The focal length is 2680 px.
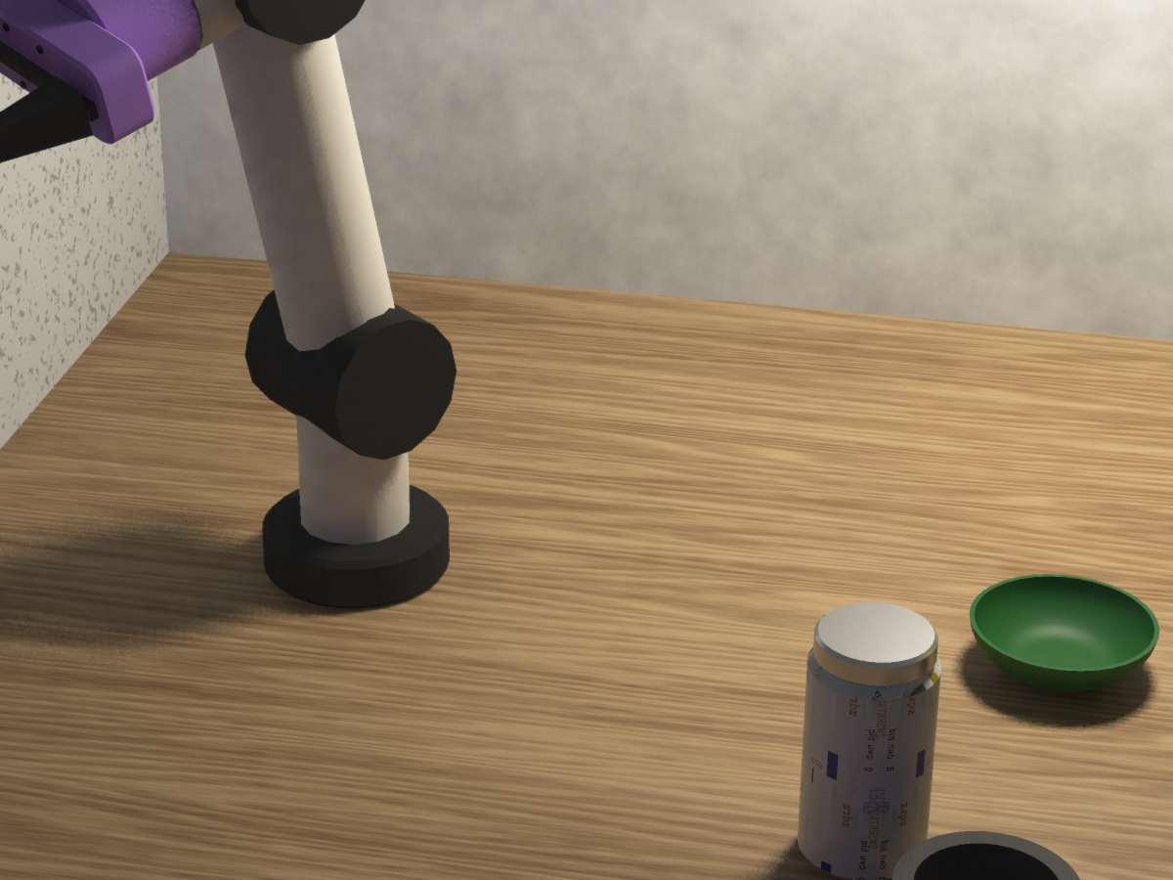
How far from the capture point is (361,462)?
5.535 feet

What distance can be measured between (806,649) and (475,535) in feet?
0.836

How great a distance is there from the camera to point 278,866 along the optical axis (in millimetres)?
1464

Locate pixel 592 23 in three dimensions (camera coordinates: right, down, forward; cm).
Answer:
(0.5, -31.9, 205.8)

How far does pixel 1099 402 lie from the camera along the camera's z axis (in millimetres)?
1984

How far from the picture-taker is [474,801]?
1521 mm

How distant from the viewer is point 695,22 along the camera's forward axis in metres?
2.041

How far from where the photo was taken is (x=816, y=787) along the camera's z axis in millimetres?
1439

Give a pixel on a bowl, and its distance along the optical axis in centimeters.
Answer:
(1064, 631), 168.2 centimeters

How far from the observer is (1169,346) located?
207.2cm

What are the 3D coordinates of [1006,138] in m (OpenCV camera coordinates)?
(0.318, -0.229, 2.034)

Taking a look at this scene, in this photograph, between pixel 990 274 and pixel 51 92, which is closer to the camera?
pixel 51 92

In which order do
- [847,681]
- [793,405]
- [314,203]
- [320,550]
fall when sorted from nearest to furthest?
[847,681], [314,203], [320,550], [793,405]

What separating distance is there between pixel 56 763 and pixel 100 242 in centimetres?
61.3

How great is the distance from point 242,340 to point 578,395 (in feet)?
0.898

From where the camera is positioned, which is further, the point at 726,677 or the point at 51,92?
the point at 726,677

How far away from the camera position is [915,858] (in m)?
1.396

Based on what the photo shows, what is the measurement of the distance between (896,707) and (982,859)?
0.095m
